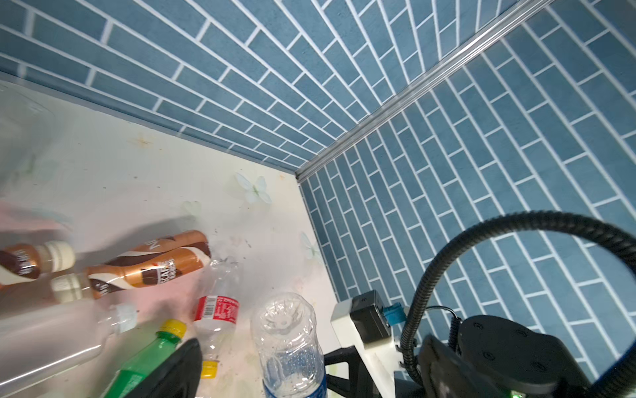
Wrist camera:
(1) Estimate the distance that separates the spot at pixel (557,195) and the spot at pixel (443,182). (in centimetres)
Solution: ~21.1 centimetres
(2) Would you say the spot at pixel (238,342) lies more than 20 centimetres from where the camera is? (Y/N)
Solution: Y
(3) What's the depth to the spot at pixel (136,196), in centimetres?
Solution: Roughly 35.8 centimetres from the viewpoint.
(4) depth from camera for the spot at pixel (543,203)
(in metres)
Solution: Roughly 0.481 metres.
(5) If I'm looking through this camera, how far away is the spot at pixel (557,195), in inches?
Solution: It's roughly 18.5 inches from the lens.
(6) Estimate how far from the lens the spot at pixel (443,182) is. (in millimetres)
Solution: Maybe 590 millimetres.
